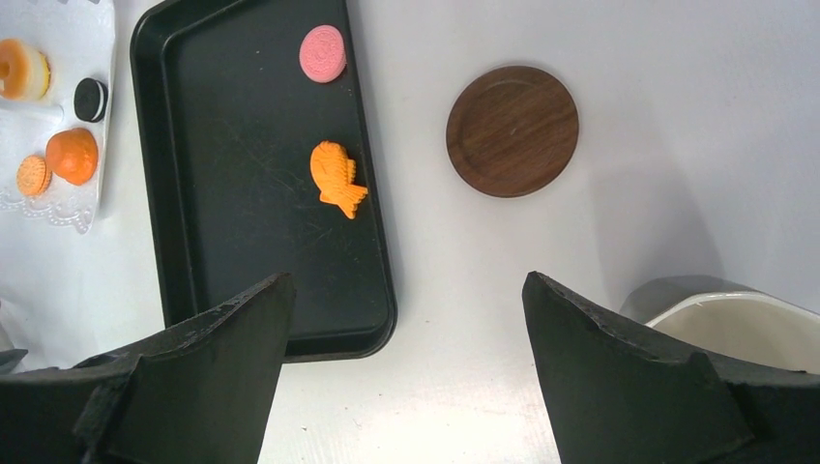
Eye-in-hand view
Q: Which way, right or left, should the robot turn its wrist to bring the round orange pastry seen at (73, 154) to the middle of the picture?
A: left
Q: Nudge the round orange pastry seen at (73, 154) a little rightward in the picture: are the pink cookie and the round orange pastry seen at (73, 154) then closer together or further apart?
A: closer together
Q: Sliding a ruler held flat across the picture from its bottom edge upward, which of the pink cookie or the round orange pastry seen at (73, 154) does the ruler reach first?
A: the round orange pastry
